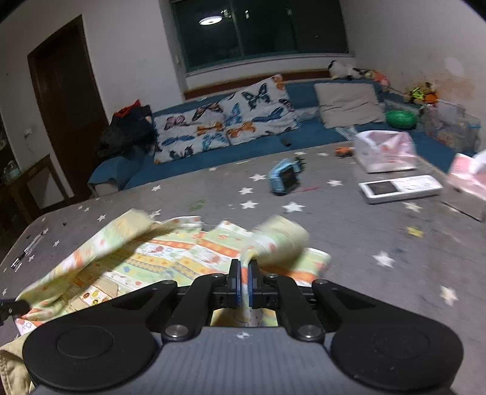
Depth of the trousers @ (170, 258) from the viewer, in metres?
0.282 m
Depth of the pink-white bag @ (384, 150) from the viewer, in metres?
0.346 m
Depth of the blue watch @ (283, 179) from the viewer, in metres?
0.357 m
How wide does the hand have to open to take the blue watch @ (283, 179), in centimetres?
4.8 cm
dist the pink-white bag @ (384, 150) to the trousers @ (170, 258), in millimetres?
401 mm
